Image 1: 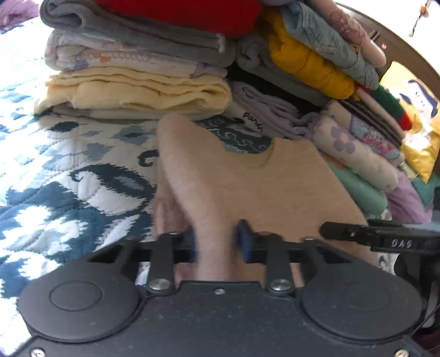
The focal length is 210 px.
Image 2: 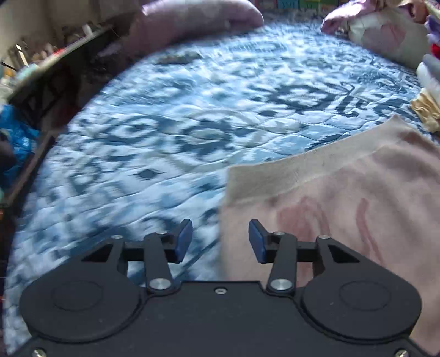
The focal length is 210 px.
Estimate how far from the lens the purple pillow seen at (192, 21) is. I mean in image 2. Approx. 73.2 cm
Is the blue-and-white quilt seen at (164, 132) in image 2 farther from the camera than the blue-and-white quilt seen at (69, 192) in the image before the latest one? Yes
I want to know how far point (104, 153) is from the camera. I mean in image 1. Approx. 19.3 cm
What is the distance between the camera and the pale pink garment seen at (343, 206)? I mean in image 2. Approx. 19.3 cm
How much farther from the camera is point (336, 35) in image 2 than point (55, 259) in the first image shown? 63.7 cm
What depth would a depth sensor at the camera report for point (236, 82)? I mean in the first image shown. Approx. 27.9 cm
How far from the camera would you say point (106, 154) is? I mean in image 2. Approx. 32.6 cm
